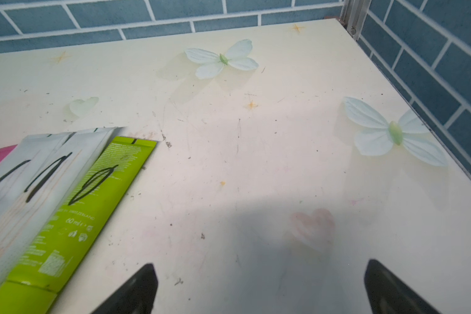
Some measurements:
Query: Along the approach axis, how far is the green tube @ (16, 310) ahead of the jaws? Give it in millimetres.
Result: 7
Query: How far to the side of the end effector does the green tube @ (16, 310) lie? Give it in millimetres. Count right as positive.
Result: -141
